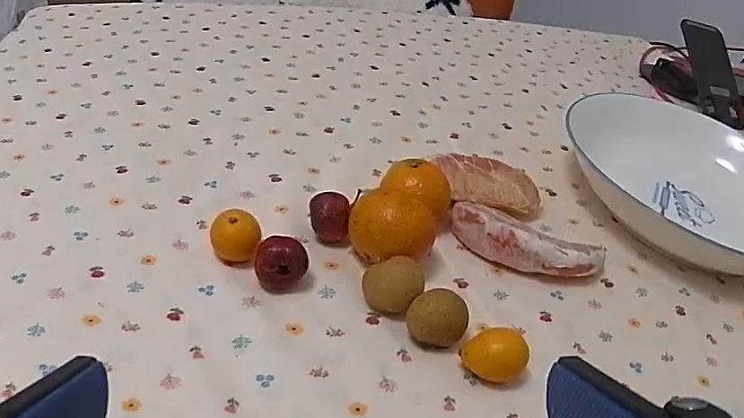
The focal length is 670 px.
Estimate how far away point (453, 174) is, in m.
0.39
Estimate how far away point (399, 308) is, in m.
0.30
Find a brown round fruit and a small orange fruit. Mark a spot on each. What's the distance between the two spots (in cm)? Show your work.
Brown round fruit: pixel (439, 315), depth ~ 28.3 cm
Small orange fruit: pixel (384, 225), depth ~ 31.2 cm
Offset in the image plane ~ 4.4 cm
Depth offset = 31.2 - 28.3 = 2.9 cm
Straight-line distance = sqrt(offset in the image plane**2 + depth offset**2) = sqrt(4.4**2 + 2.9**2) = 5.3 cm
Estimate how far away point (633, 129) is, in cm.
47.4
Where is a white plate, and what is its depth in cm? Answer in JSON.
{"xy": [704, 193], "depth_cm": 44.3}
